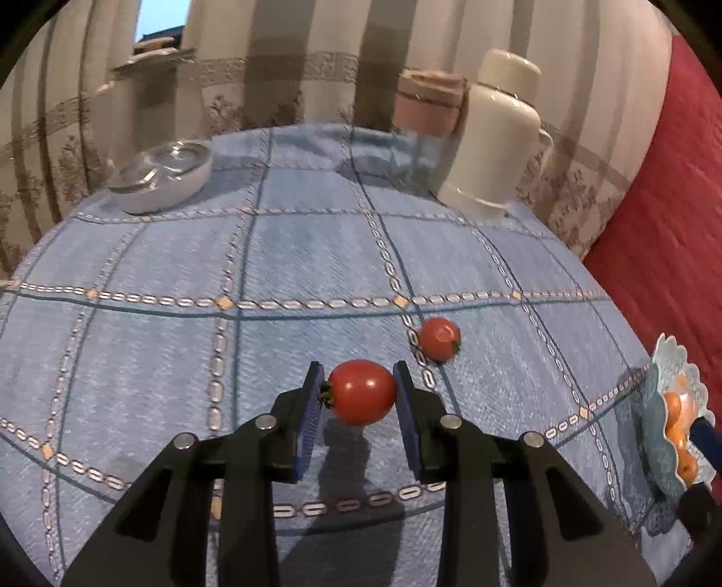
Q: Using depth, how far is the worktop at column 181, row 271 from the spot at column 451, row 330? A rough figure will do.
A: The segment joining the worktop at column 181, row 271 and the spot at column 451, row 330 has a length of 20 centimeters.
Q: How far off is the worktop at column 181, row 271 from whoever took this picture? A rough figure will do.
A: As far as I can tell, the worktop at column 181, row 271 is 19 centimeters from the camera.
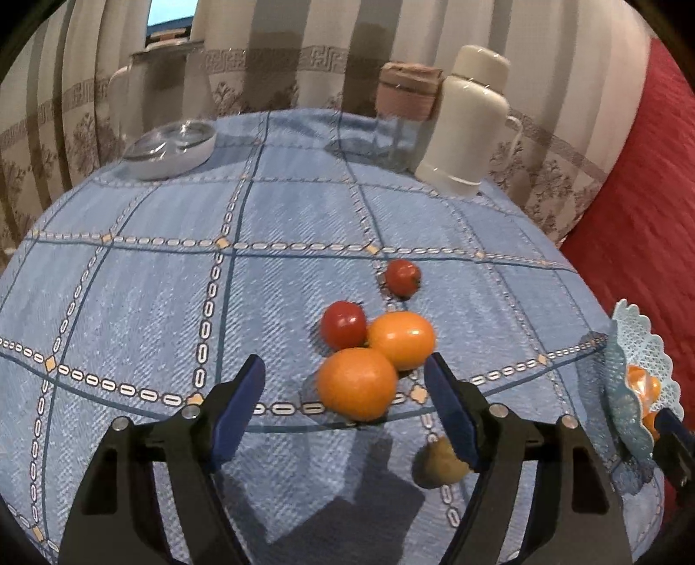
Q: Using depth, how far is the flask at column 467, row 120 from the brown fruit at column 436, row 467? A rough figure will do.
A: The segment joining the flask at column 467, row 120 and the brown fruit at column 436, row 467 has a length of 40 centimeters.
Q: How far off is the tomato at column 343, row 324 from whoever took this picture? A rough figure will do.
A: As far as I can tell, the tomato at column 343, row 324 is 15 centimeters from the camera.
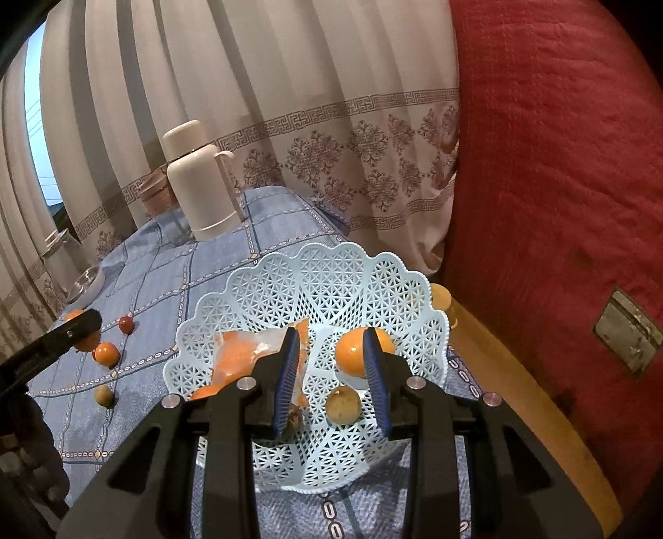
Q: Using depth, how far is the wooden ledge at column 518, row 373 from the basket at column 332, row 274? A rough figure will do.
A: The segment joining the wooden ledge at column 518, row 373 and the basket at column 332, row 274 has a length of 93 centimeters.
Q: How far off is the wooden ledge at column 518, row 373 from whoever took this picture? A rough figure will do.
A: As far as I can tell, the wooden ledge at column 518, row 373 is 71 centimeters from the camera.
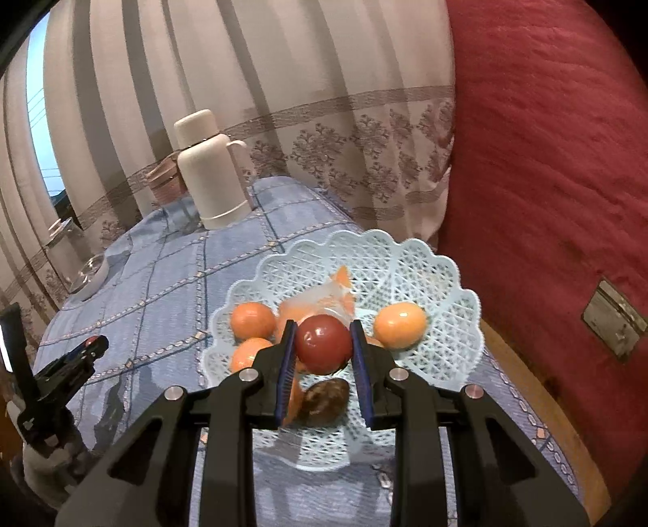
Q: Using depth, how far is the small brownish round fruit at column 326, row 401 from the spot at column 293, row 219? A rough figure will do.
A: The segment joining the small brownish round fruit at column 326, row 401 and the spot at column 293, row 219 has a length of 33 centimeters.
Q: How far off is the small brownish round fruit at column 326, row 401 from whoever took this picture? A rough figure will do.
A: As far as I can tell, the small brownish round fruit at column 326, row 401 is 15 centimeters from the camera.
